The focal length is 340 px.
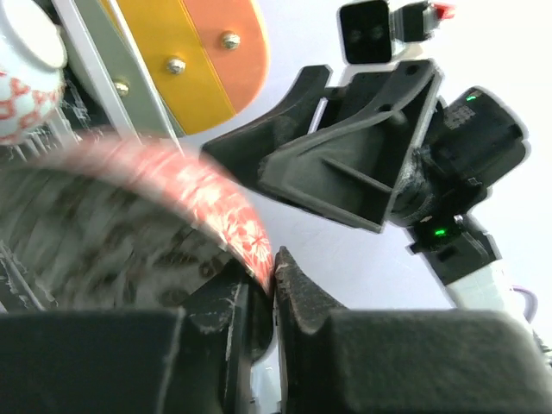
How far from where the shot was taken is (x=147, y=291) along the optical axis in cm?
16.2

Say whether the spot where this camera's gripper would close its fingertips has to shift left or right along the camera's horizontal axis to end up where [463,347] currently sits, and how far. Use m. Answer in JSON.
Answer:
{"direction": "right", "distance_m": 0.020}

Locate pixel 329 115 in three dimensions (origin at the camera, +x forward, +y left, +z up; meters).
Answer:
(0.247, -0.043, 0.069)

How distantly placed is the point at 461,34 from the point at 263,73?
0.446 metres

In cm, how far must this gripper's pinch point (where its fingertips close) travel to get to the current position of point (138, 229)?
5.9

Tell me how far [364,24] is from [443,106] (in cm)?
9.3

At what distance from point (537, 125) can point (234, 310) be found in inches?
33.10

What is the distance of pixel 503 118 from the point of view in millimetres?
240

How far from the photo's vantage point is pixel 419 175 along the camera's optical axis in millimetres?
252

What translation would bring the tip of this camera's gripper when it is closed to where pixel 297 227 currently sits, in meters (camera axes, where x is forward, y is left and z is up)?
(0.603, -0.062, -0.021)

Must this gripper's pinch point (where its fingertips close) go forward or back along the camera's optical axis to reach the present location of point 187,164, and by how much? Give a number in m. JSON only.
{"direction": "back", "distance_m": 0.044}

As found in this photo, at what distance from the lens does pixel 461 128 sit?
0.249m

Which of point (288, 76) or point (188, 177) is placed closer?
point (188, 177)

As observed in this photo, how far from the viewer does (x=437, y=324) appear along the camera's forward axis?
3.3 centimetres

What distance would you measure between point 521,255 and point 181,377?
0.936m

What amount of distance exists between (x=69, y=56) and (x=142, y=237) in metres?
0.347

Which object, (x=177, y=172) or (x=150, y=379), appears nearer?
(x=150, y=379)

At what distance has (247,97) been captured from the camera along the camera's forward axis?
476mm

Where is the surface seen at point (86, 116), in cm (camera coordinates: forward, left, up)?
(43.6, 23.8, 12.0)

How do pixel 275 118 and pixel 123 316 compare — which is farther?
pixel 275 118

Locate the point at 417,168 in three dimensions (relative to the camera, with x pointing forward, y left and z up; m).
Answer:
(0.250, -0.110, 0.030)

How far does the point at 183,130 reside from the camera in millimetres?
496

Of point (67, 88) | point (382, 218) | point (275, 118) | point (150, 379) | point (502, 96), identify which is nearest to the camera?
point (150, 379)

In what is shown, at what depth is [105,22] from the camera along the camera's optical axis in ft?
1.213

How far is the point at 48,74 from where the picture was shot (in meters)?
0.226

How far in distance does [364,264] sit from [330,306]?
0.728m

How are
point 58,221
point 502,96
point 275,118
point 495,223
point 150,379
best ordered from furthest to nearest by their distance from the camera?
point 495,223 > point 502,96 > point 275,118 > point 58,221 > point 150,379
